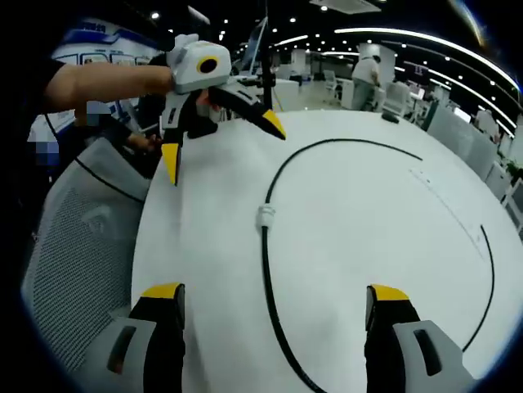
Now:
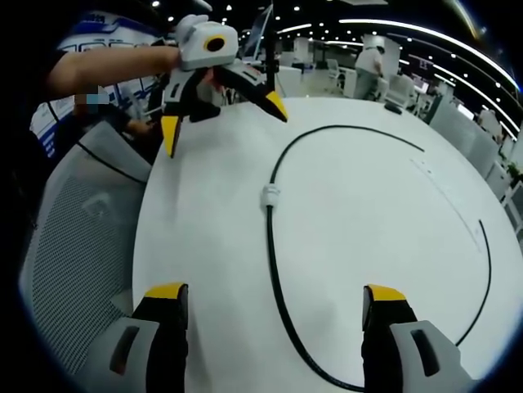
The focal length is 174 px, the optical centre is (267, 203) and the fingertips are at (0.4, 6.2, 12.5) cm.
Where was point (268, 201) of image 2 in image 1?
[263, 221]
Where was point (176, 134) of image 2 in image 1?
[177, 162]
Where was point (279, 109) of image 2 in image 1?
[276, 127]
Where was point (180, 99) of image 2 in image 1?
[177, 124]
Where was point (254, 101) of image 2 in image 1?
[251, 120]
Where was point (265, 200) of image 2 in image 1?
[260, 220]
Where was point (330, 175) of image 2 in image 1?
[328, 190]
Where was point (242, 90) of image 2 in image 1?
[238, 110]
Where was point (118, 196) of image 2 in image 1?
[118, 211]
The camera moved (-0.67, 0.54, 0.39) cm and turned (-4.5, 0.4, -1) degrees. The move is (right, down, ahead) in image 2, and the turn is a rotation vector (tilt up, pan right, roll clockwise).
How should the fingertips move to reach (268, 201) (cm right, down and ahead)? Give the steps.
Match in image 1: (263, 221)
Lens distortion: small
Without the rotation = (263, 221) rotated by (4.5, -0.4, 1) degrees = (262, 207)
Shift in x = 262 − 268 = -6 px, too small to triangulate
Estimated depth ≈ 21.3 cm
Right of the camera = (x − centre x) × depth ÷ focal length = (268 − 267) × 21.3 ÷ 174 = 0.1 cm
Down from the camera = (y − centre y) × depth ÷ focal length = (201 − 203) × 21.3 ÷ 174 = -0.2 cm
From the fingertips = (right, down, depth) − fingertips = (0.1, -0.2, 21.3) − (0.4, 6.2, 12.5) = (-0.3, -6.4, 8.8) cm
Between the fingers? no
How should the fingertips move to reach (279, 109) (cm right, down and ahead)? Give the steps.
Match in image 1: (276, 127)
Lens distortion: too large to triangulate
Estimated depth ≈ 21.6 cm
Right of the camera ≈ 1.6 cm
Down from the camera ≈ -13.1 cm
From the fingertips = (right, down, depth) − fingertips = (1.6, -13.1, 21.6) − (0.4, 6.2, 12.5) = (1.2, -19.3, 9.1) cm
Between the fingers? no
